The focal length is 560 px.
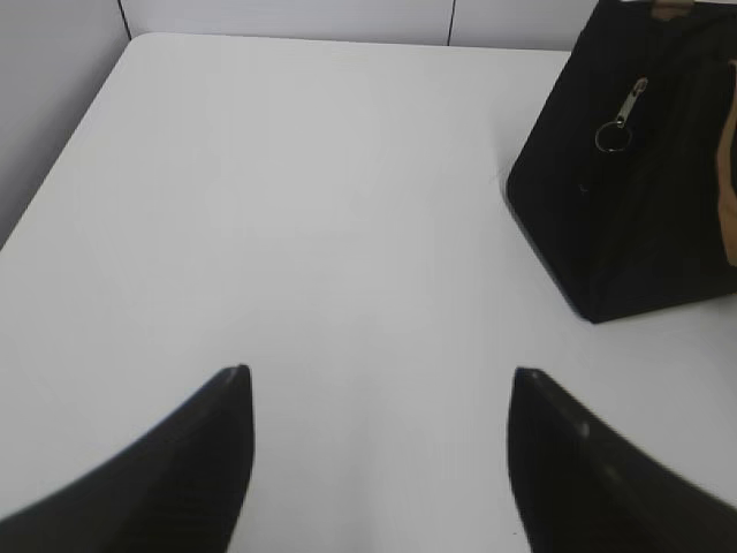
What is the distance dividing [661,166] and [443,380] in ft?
0.600

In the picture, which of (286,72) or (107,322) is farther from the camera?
(286,72)

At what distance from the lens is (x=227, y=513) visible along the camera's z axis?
103 millimetres

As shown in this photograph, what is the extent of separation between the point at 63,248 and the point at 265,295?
16.0 cm

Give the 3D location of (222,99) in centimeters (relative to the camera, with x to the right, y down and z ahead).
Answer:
(-15.4, -16.6, 58.7)

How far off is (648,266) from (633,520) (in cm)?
33.6

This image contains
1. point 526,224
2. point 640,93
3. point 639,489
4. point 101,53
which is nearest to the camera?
point 639,489

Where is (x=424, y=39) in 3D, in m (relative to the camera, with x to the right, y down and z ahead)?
(0.067, -0.282, 0.724)

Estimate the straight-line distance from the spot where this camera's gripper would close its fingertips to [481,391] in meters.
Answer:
0.257

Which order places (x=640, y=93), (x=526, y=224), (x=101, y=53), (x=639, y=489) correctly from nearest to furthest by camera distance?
(x=639, y=489)
(x=640, y=93)
(x=526, y=224)
(x=101, y=53)

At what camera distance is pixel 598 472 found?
0.079 metres

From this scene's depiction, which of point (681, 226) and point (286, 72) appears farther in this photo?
point (286, 72)

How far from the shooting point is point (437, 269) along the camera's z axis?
436 millimetres

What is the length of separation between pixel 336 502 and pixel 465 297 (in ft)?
0.570

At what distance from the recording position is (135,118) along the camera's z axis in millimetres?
555

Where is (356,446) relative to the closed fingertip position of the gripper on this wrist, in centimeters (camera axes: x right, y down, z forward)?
(-1.1, 7.7, 21.3)

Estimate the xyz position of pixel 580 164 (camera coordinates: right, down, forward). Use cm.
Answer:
(14.2, -6.5, 38.5)

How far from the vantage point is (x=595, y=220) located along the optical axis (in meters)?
0.381

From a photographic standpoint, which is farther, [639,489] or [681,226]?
[681,226]

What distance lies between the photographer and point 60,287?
0.403m

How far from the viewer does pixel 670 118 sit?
0.319m

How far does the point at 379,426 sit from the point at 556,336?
144 mm

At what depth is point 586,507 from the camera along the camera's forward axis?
0.081 meters

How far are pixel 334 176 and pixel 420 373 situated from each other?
8.43 inches

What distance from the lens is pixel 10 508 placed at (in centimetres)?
29.8

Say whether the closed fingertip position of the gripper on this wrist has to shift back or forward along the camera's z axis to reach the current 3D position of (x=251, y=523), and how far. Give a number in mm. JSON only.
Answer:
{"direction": "forward", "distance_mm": 180}

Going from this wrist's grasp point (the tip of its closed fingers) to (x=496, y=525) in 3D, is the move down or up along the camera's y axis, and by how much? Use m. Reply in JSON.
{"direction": "down", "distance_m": 0.110}
